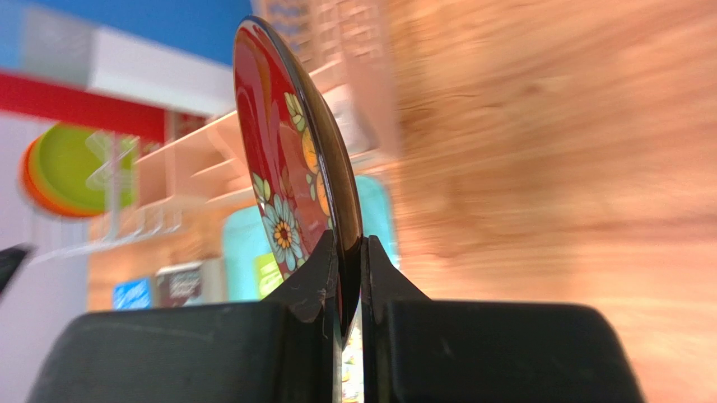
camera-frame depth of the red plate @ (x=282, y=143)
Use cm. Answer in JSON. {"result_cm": 18.8}
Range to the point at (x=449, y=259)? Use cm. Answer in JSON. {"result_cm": 30.1}
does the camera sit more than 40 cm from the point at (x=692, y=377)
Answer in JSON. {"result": false}
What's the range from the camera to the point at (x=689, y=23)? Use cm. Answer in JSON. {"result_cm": 22.6}
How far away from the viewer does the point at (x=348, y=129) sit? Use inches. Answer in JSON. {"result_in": 11.7}
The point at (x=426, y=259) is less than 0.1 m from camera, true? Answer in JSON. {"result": false}
